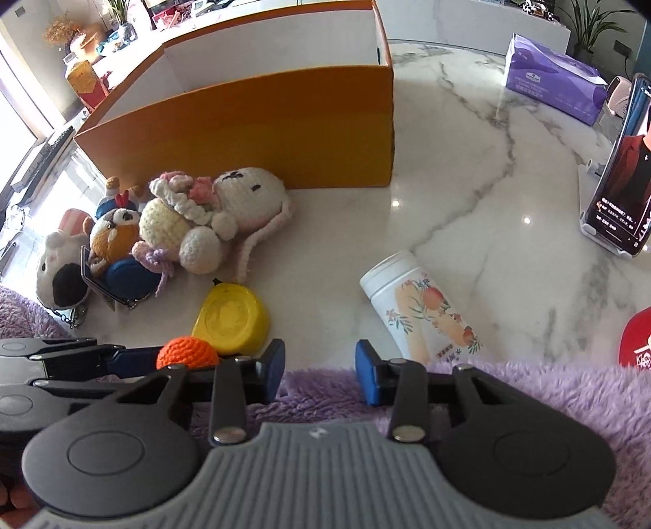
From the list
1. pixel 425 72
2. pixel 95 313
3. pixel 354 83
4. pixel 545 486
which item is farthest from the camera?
pixel 425 72

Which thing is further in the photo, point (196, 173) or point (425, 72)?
point (425, 72)

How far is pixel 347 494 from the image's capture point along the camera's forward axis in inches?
1.64

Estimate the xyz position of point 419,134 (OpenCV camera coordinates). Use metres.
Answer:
(0.100, -0.156, 0.292)

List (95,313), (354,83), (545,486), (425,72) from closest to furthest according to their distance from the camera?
1. (545,486)
2. (354,83)
3. (95,313)
4. (425,72)

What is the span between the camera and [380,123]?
0.202 m

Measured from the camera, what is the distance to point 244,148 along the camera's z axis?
0.738 feet

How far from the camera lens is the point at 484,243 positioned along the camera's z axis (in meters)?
0.231

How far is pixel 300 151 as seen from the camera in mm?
228

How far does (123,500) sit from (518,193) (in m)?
0.337

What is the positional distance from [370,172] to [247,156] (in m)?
0.105

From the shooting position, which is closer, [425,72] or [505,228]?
[505,228]

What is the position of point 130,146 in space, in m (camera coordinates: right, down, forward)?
(-0.177, -0.118, 0.211)

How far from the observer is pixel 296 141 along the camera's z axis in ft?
0.719

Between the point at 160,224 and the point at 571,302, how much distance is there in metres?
0.342

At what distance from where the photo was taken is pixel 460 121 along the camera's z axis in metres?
0.300

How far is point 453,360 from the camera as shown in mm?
183

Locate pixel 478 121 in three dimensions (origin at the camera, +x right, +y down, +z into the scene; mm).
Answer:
(183, -192, 300)

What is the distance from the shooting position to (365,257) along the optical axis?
23.2 centimetres

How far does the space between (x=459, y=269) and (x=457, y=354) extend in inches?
2.77

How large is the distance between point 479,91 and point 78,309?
56.6 centimetres

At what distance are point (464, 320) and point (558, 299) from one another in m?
0.098
